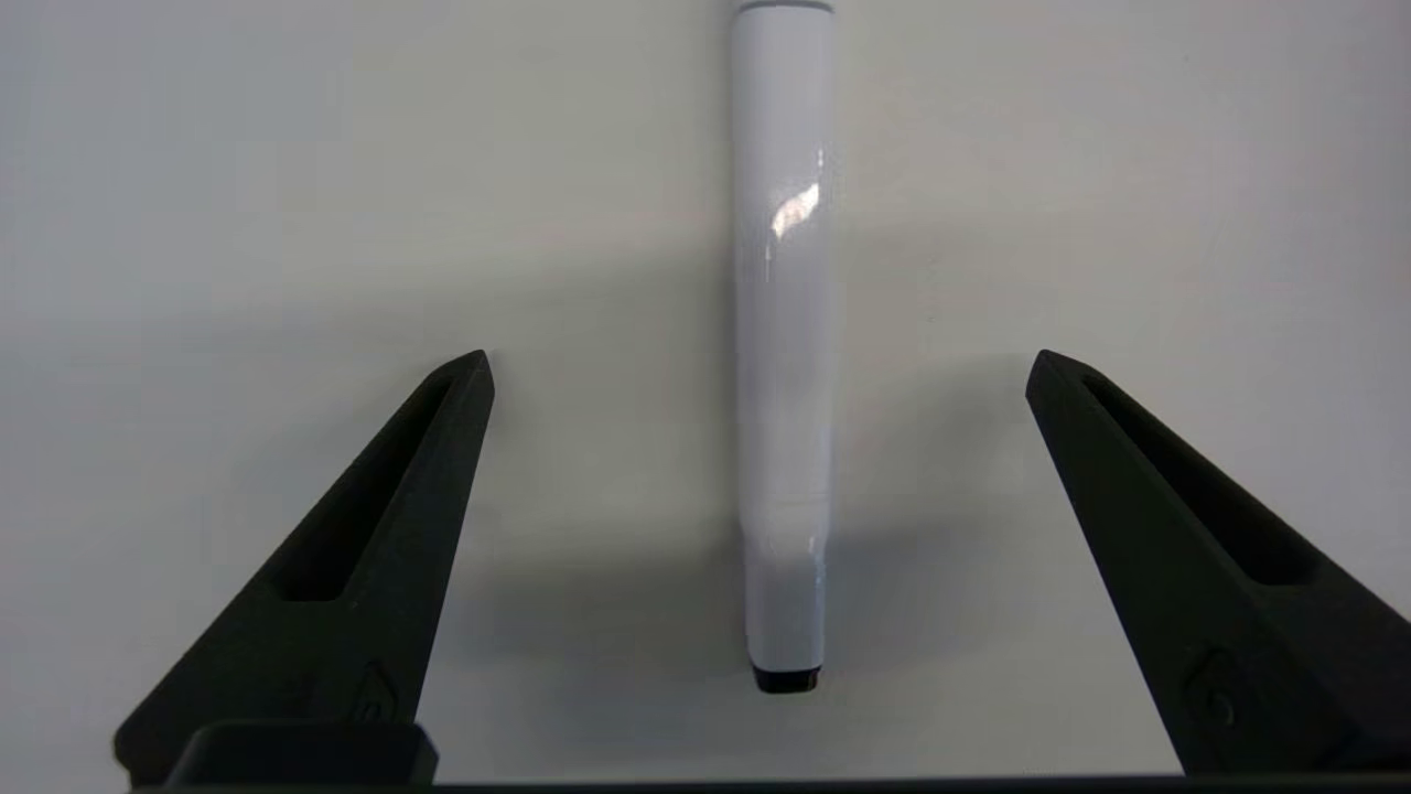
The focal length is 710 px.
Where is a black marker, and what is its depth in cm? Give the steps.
Position in the image: (783, 330)
Opposite edges: (735, 346), (832, 346)
Apparent size = 832 − 735 = 97 px
True size ≈ 1.8 cm
Distance from the camera = focal length × true size / apparent size = 710 × 1.8 / 97 = 13.2 cm
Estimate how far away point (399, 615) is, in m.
0.080
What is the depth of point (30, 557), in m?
0.129
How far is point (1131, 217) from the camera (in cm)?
14.1
